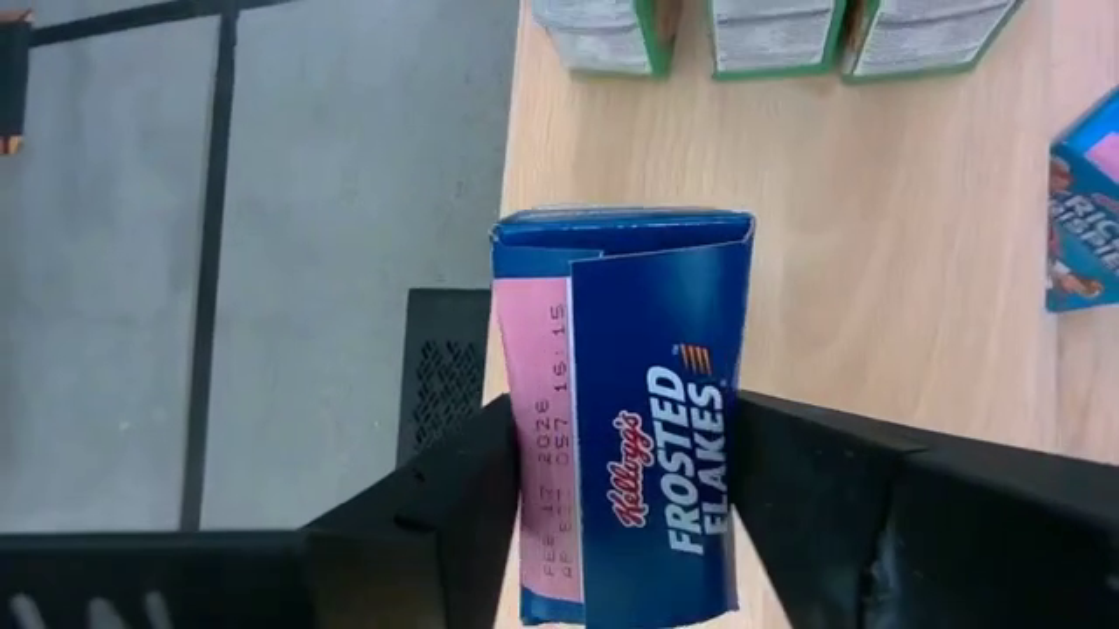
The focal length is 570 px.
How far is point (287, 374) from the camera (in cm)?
148.9
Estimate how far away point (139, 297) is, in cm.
170.2
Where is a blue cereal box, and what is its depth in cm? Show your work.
Location: (619, 278)
Edge pixels: (516, 418), (729, 418)
Apparent span = 729 - 516 = 213 px
Physical span: about 3.4 cm
Depth = focal length * physical span / apparent span = 570 * 3.4 / 213 = 9.1 cm
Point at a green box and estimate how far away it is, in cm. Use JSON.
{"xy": [612, 35], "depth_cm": 19.3}
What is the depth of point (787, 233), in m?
0.205
